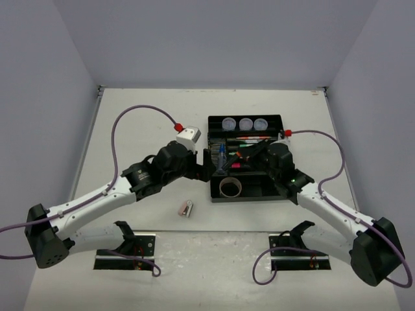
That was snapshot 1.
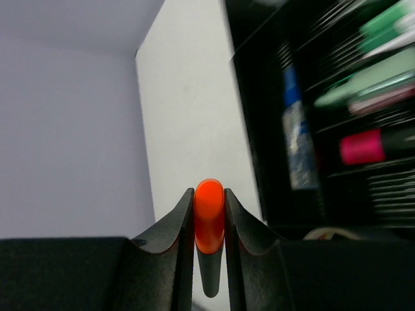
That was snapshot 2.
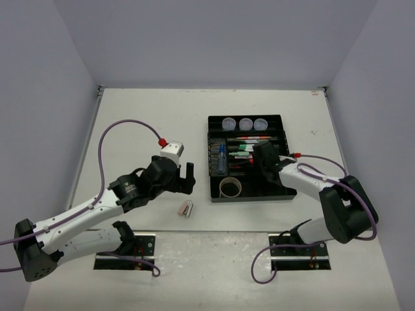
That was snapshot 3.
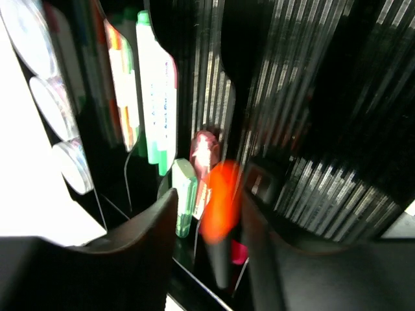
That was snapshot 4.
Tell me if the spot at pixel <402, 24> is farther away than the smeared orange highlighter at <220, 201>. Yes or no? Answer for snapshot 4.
no
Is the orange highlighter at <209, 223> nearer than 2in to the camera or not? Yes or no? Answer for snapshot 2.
no
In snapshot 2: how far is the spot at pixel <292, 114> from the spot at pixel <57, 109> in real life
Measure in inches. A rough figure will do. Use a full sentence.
The distance of the spot at pixel <57, 109> from the spot at pixel <292, 114> is about 28in.
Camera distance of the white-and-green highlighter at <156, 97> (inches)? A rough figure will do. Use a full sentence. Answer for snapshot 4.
From where the picture was taken, the white-and-green highlighter at <156, 97> is about 7in away.
